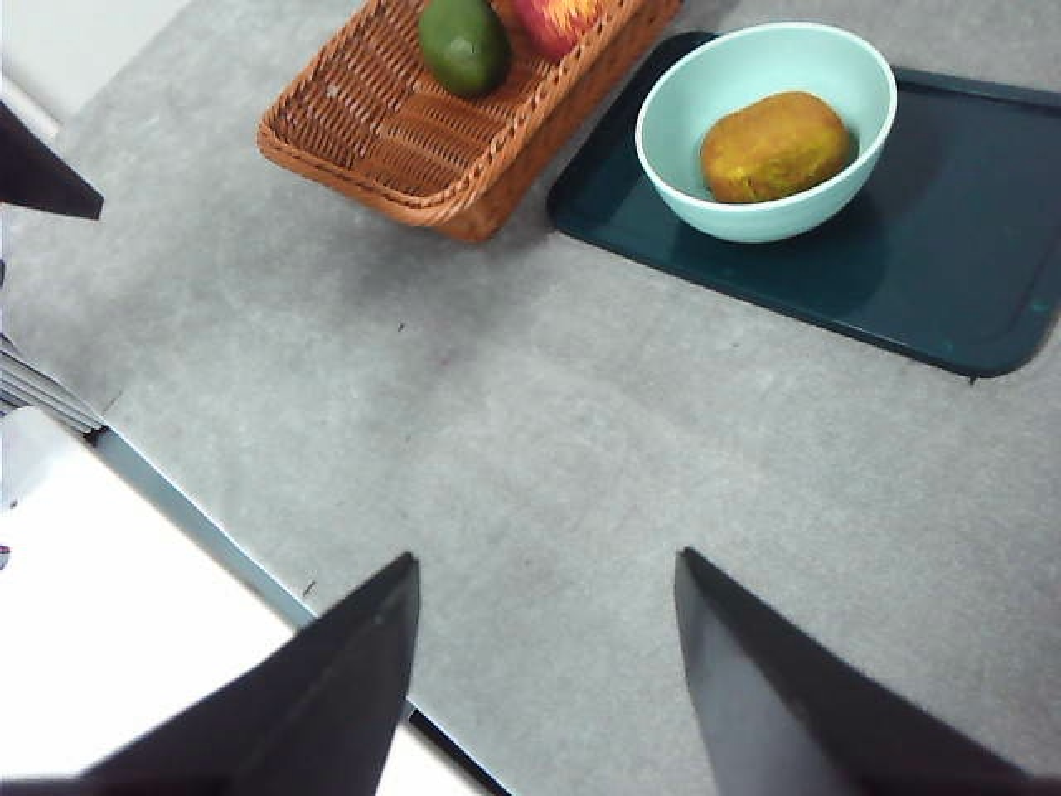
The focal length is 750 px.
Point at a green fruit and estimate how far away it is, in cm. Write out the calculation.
Location: (466, 43)
Edge pixels: (421, 48), (509, 48)
Apparent size = 509 - 421 = 88 px
True size: about 5.7 cm
Depth = focal length * true size / apparent size = 750 * 5.7 / 88 = 48.6 cm
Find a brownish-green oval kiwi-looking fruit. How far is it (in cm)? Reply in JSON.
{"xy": [775, 148], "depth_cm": 36.1}
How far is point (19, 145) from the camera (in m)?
0.276
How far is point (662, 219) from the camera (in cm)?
41.9
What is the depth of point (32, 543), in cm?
46.2
